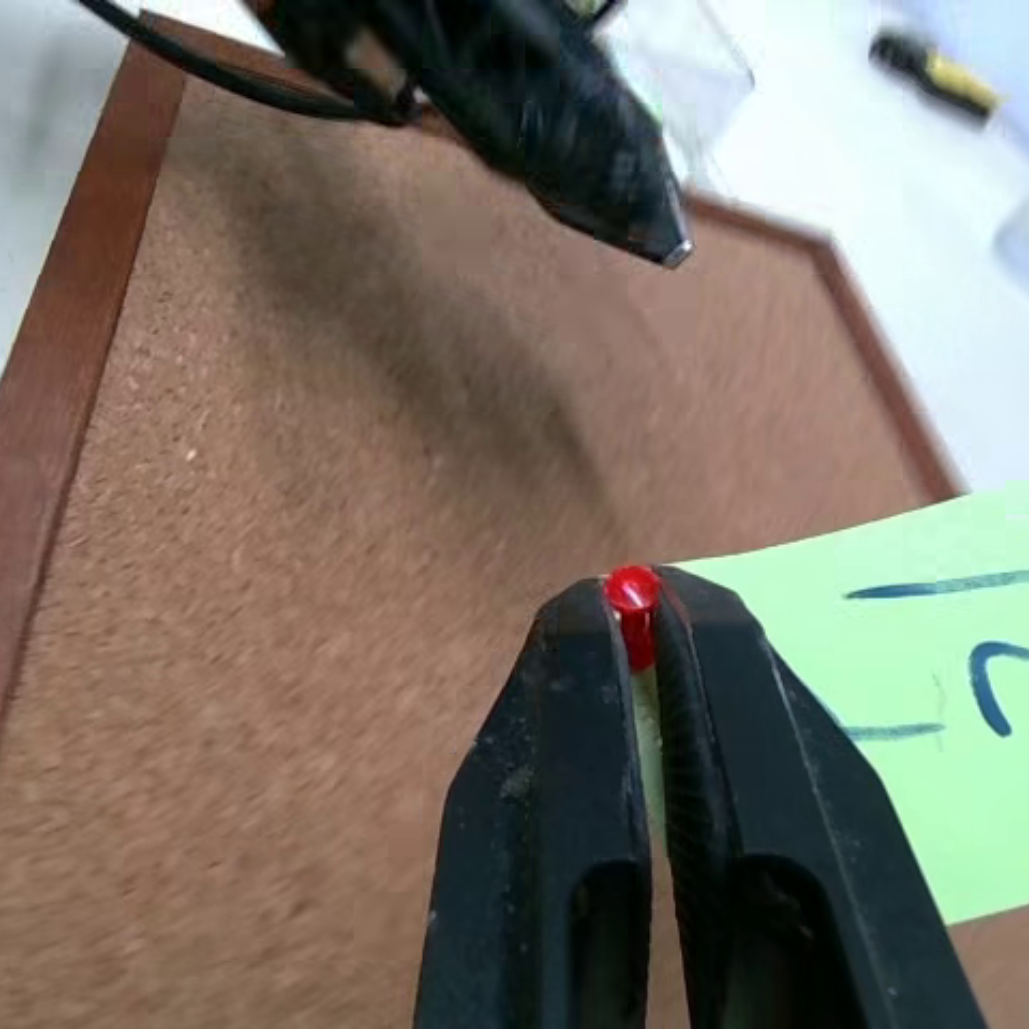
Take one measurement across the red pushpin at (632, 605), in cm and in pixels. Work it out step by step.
Real size ≈ 1.2 cm
Opposite edges: (632, 567), (632, 672)
Apparent size = 672 − 567 = 105 px
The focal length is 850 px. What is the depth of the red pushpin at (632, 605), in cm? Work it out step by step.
Distance from the camera = focal length × real size ÷ apparent size = 850 × 1.2 ÷ 105 = 9.7 cm
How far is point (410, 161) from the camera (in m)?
0.295
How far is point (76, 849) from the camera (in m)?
0.131
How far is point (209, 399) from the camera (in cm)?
19.5
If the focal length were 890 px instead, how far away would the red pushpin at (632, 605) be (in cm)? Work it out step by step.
Distance from the camera = focal length × real size ÷ apparent size = 890 × 1.2 ÷ 105 = 10.2 cm
